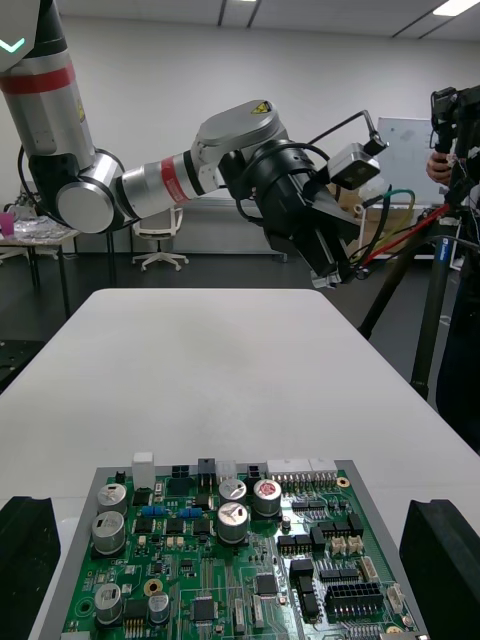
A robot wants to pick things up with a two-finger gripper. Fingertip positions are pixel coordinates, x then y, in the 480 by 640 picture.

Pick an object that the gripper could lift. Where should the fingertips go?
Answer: [[342, 569], [364, 632]]

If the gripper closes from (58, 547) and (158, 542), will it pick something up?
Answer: Yes

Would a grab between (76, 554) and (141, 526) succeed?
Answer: Yes

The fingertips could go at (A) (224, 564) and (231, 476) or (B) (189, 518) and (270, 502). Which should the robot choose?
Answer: A

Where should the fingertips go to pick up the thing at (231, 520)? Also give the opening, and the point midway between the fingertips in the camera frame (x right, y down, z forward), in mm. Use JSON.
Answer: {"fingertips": [[229, 476], [231, 565]], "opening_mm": 67, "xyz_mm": [-2, 122, 244]}

